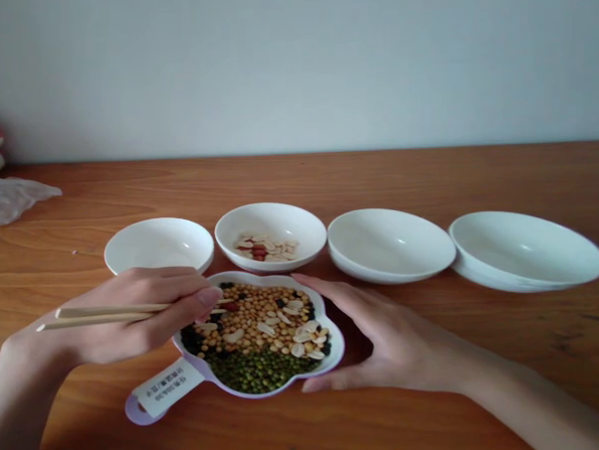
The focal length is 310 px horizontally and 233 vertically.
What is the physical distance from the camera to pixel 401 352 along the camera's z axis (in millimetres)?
265

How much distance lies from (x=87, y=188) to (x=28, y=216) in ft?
0.368

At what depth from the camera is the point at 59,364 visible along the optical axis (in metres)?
0.152

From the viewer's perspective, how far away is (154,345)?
16.9cm

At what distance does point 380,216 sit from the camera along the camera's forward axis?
380 mm

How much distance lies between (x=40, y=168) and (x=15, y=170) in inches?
1.79

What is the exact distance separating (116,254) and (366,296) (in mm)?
248

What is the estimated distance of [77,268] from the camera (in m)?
0.319

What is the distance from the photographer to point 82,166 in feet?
1.654

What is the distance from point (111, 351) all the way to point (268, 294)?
0.177 metres

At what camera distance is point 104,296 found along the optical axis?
177 mm

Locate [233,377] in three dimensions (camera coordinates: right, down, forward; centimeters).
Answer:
(-4.9, 16.0, 23.3)

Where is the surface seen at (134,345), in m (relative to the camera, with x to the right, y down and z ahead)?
(-0.097, 0.097, 0.164)

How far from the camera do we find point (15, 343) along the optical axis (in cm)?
15.2

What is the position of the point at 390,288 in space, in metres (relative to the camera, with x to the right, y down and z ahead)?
(0.090, 0.090, 0.368)

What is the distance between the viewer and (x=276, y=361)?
260mm
